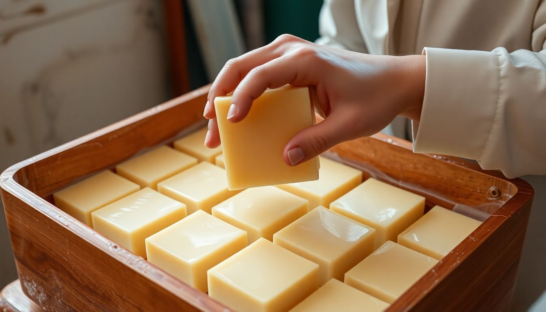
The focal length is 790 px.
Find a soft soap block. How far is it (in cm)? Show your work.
Pixel: (265, 139)
Edges: (237, 189), (295, 87)
Span in the image = √((295 − 237)² + (189 − 87)²) = 117 px
Physical span ≈ 9.5 cm
Depth = focal length × physical span / span in the image = 790 × 9.5 / 117 = 64.1 cm
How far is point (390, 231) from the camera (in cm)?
69.0
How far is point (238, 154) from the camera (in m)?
0.65
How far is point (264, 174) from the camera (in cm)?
66.0
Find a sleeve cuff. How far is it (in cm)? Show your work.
Pixel: (457, 102)
Edges: (445, 153), (470, 50)
Span in the image = √((470 − 445)² + (153 − 50)²) = 106 px
Physical span ≈ 8.5 cm
Depth = focal length × physical span / span in the image = 790 × 8.5 / 106 = 63.3 cm
